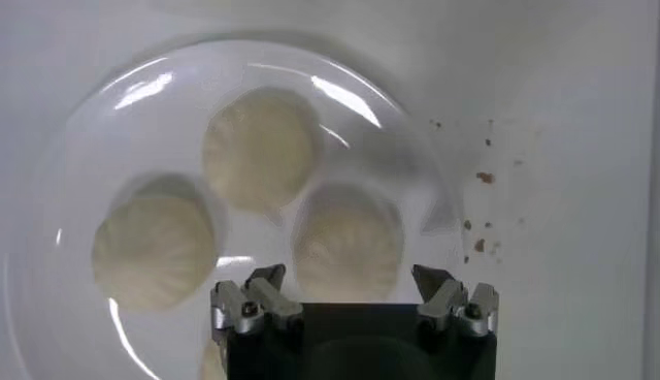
Question: What depth would a depth sensor at the camera report for the surface at (437, 208) in centimetres?
Answer: Roughly 25.6 cm.

Question: please estimate depth for the surface at (59, 346)
Answer in centimetres.
Answer: Roughly 24.1 cm.

Question: What's the z-distance of the plate located at (83, 134) from the camera in centimetres?
Answer: Roughly 23.4 cm.

Question: In this image, is the surface at (196, 201) over 10 cm away from the camera? Yes or no?
Answer: Yes.

